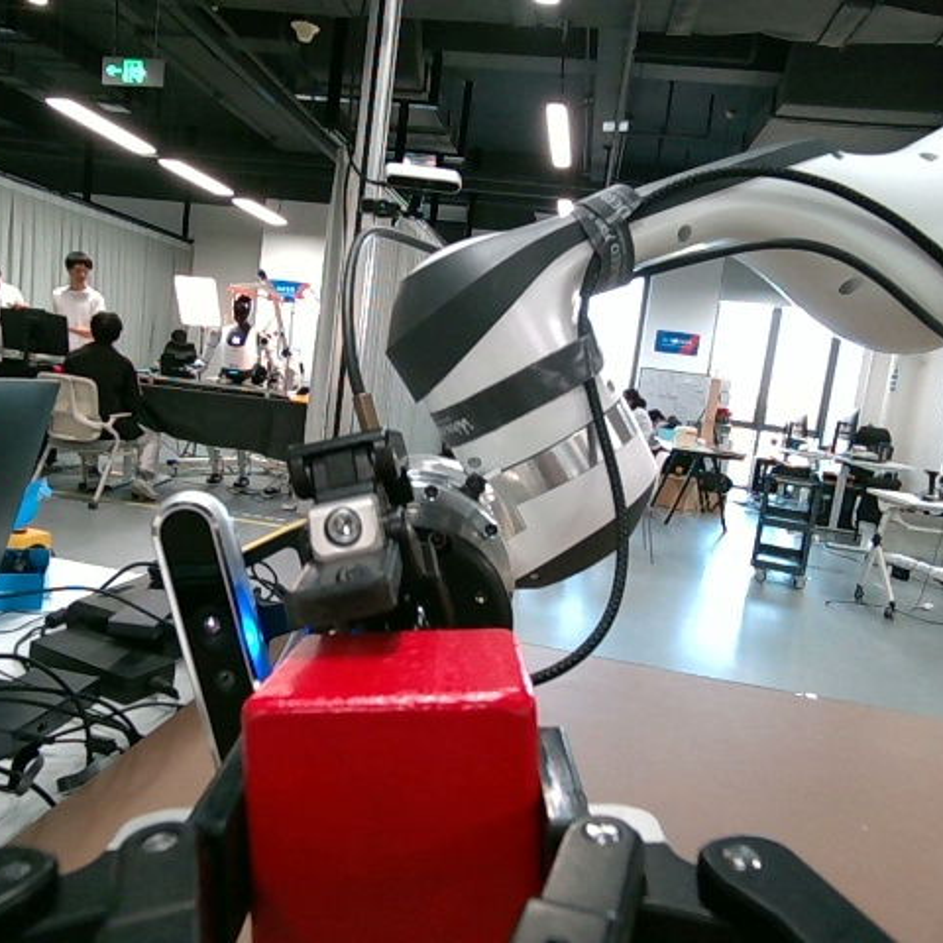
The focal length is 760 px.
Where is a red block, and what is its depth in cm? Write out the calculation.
Pixel: (391, 745)
Opposite edges: (249, 797), (539, 782)
Span in pixels = √((539 − 249)² + (797 − 782)²) = 290 px
True span ≈ 4.7 cm
Distance from the camera = focal length × true span / span in pixels = 760 × 4.7 / 290 = 12.3 cm
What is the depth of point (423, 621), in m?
0.19
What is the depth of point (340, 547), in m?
0.16
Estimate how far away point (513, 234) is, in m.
0.40
